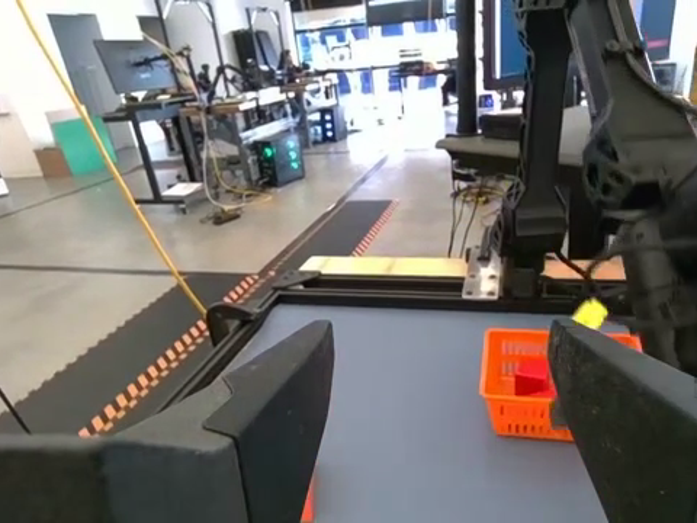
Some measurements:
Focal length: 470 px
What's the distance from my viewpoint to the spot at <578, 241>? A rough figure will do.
~0.8 m
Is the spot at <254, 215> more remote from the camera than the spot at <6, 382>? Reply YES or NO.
YES
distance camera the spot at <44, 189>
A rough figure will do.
~5.5 m
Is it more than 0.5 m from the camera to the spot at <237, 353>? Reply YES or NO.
YES
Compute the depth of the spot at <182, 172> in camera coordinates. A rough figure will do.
~4.9 m
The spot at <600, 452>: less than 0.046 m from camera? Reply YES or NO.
NO
